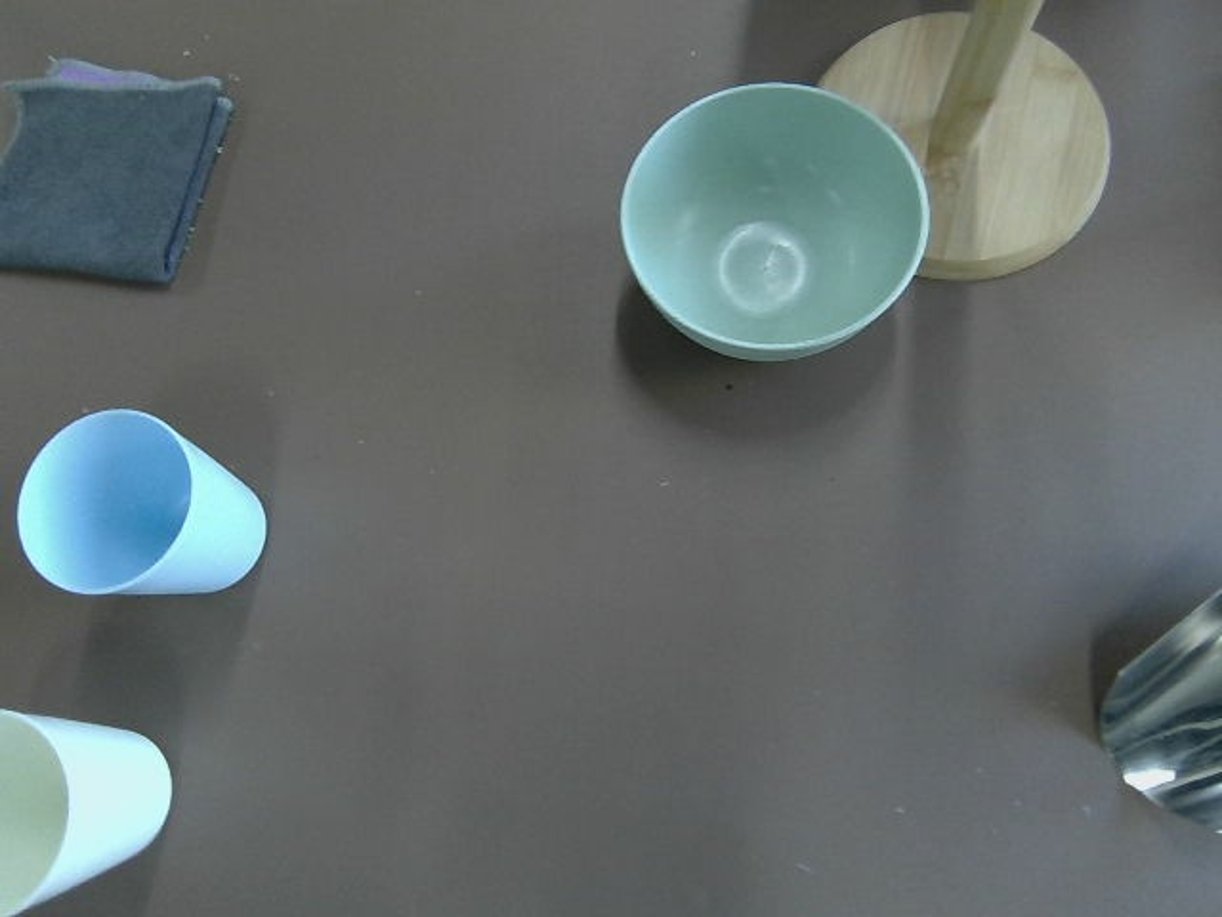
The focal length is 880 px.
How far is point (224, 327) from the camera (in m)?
0.473
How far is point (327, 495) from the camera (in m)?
0.440
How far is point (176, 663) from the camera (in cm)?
42.0
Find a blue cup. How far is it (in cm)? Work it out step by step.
Position in the image: (128, 511)
Opposite edges: (142, 413), (142, 593)
Size in the image = 593 - 413 = 180 px
Physical size ≈ 8.0 cm
Distance from the camera = focal length × physical size / size in the image = 880 × 8.0 / 180 = 39.1 cm
